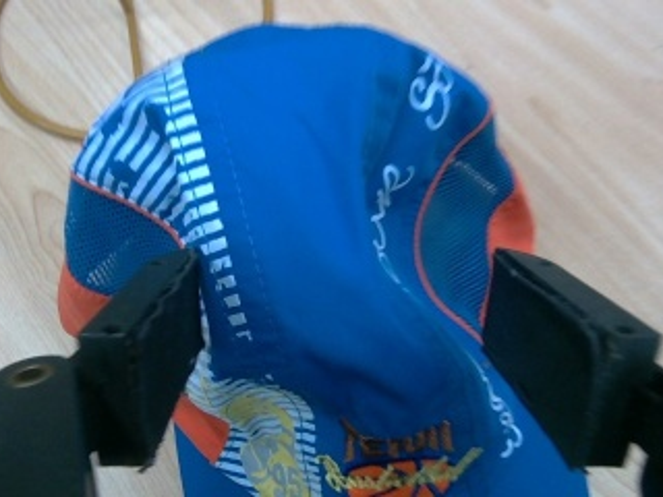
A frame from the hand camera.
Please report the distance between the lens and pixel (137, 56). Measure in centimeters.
23.5 cm, roughly.
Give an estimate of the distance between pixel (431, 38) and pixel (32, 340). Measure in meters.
Around 0.247 m.
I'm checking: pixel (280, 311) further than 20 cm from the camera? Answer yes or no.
no
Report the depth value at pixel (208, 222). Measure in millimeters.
It's about 90 mm away.
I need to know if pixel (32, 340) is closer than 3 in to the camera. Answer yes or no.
no
